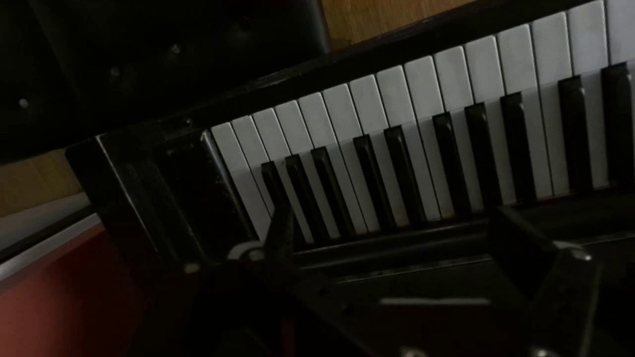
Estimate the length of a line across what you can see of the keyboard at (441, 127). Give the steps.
Real span ≈ 14.7 cm
Edges: (419, 58), (470, 215)
Apparent span = √((470 - 419)² + (215 - 58)²) = 165 px
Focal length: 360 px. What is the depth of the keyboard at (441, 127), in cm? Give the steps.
Depth = focal length · real span / apparent span = 360 · 14.7 / 165 = 32.1 cm
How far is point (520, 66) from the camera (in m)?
0.28
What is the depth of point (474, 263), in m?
0.31
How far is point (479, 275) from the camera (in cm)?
30.4
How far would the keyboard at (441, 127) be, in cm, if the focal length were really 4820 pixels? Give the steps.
Depth = focal length · real span / apparent span = 4820 · 14.7 / 165 = 429.4 cm
